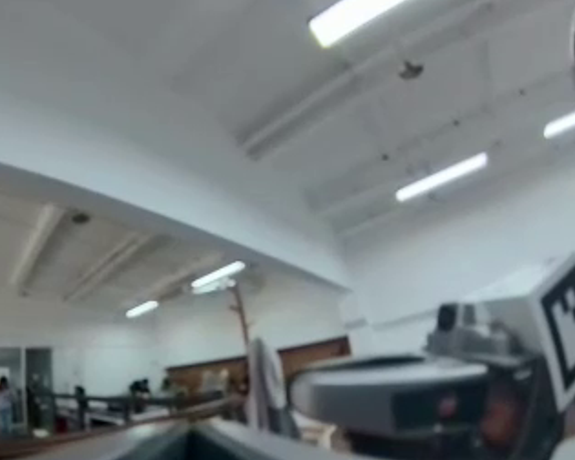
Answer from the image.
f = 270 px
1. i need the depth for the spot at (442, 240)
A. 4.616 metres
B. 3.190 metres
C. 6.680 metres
A
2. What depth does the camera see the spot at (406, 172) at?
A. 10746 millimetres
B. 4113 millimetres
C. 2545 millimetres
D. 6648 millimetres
B
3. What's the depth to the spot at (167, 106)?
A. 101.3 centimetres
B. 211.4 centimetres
B
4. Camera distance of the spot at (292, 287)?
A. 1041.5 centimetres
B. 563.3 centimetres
B
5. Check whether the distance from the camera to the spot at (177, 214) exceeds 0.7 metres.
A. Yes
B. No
A
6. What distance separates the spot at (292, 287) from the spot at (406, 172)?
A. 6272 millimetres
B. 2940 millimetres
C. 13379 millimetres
B
